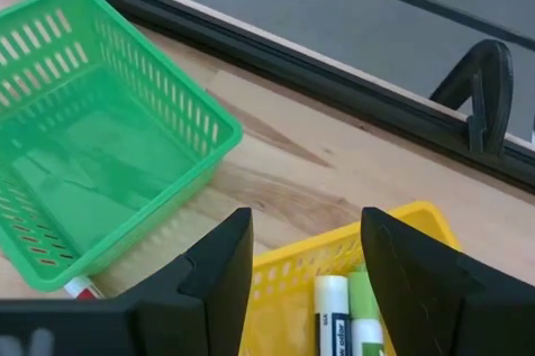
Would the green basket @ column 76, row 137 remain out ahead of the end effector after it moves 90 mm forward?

yep

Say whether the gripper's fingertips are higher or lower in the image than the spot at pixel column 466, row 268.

In the image, the gripper's fingertips appear higher than the spot at pixel column 466, row 268.

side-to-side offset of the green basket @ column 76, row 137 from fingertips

Maybe 13.7 cm left.

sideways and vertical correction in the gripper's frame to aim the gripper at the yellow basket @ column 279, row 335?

You'd move 0.7 cm left and 10.1 cm down.

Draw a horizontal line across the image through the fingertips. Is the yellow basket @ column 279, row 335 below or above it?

In the image, the yellow basket @ column 279, row 335 is below the fingertips.

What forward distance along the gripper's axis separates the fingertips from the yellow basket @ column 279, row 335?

Around 5.2 cm to go.

